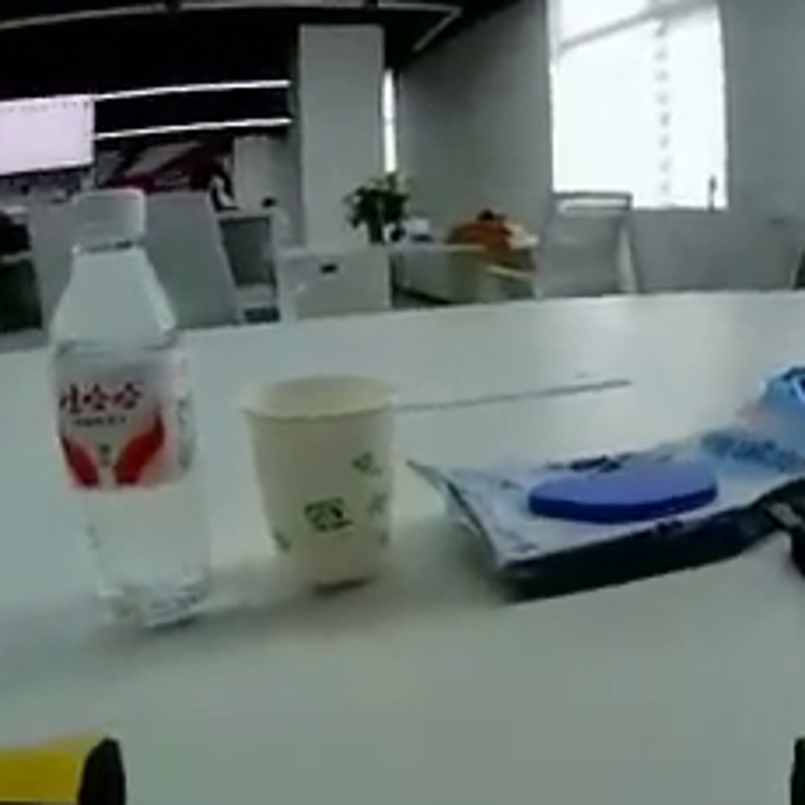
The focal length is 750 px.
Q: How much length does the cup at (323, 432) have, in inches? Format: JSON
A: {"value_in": 3.8}
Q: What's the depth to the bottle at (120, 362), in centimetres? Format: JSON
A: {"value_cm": 25.2}
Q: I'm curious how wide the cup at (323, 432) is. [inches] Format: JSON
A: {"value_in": 2.1}
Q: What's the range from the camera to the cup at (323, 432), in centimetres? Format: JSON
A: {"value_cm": 29.1}
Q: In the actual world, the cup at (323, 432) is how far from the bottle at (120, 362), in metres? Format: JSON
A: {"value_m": 0.085}
